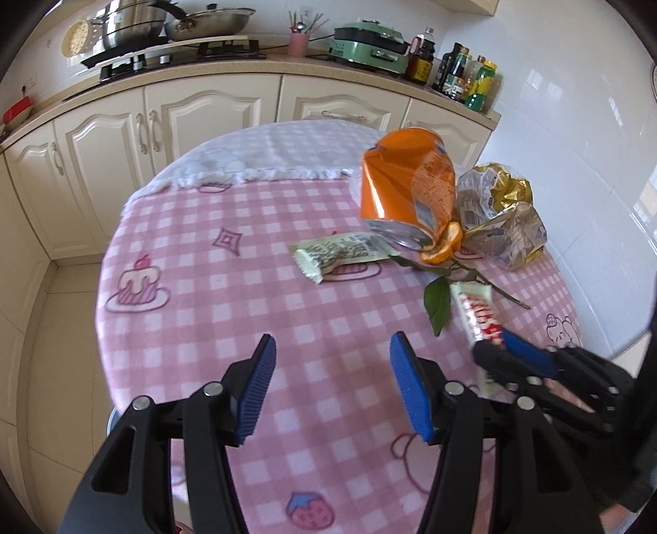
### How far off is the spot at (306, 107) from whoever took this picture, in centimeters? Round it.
65 cm

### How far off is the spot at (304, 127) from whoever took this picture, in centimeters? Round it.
37 cm

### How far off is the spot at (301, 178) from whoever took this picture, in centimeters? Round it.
26 cm

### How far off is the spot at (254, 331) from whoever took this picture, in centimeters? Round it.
15 cm

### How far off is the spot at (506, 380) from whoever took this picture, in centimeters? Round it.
11 cm

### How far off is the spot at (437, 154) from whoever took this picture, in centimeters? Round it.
19 cm

